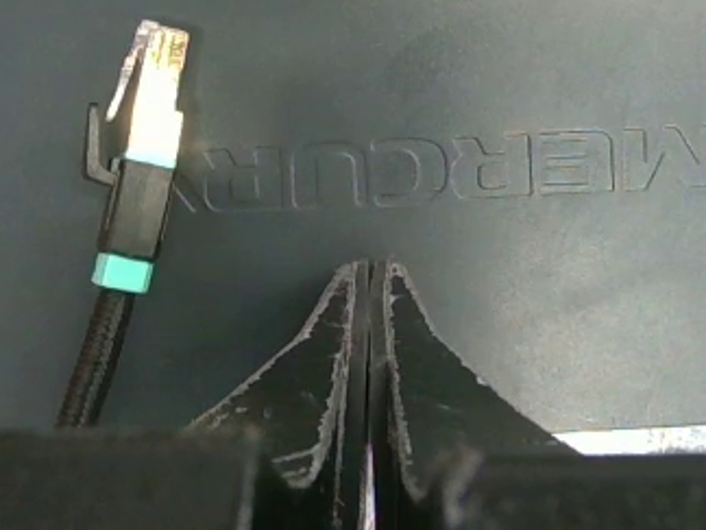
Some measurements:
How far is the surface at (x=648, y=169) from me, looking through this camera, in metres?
0.151 m.
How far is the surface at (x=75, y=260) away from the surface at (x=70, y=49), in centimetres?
3.8 cm.
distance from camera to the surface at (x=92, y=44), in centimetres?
15.0 cm.
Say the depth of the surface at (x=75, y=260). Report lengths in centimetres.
15.5 cm.
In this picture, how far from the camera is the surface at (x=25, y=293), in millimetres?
156 mm.
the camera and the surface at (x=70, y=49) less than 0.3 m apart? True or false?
True.
